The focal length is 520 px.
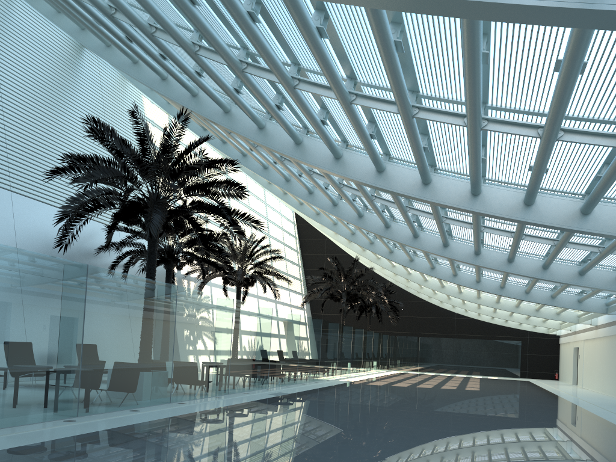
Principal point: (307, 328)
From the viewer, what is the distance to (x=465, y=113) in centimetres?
708

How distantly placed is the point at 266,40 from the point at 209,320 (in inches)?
285

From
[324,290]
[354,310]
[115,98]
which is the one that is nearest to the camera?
[115,98]

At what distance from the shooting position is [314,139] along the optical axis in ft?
35.9

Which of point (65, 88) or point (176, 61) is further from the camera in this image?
point (65, 88)

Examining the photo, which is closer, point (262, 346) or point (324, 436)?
point (324, 436)

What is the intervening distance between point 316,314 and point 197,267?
19395mm

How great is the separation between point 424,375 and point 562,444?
85.1ft

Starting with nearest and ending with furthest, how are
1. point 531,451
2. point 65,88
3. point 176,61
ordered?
point 531,451, point 176,61, point 65,88

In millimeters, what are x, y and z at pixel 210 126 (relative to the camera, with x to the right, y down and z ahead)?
(-2944, -6120, 15891)

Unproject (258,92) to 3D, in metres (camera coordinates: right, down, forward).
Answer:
(-0.83, -4.02, 8.91)

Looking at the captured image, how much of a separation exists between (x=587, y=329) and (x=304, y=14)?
26.9 m

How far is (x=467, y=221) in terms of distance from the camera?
507 inches

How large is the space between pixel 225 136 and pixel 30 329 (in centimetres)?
1071

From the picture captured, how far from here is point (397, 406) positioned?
14.1 meters

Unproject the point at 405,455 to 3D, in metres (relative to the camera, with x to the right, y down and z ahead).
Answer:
(1.39, 1.80, 7.45)

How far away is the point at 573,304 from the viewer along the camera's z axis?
20264 mm

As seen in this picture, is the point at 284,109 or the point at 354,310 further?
the point at 354,310

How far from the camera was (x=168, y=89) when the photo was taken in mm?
12130

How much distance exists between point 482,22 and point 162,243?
15413 millimetres

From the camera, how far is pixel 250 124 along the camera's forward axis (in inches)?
450

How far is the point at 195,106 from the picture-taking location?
11.9 metres

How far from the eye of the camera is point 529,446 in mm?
8720
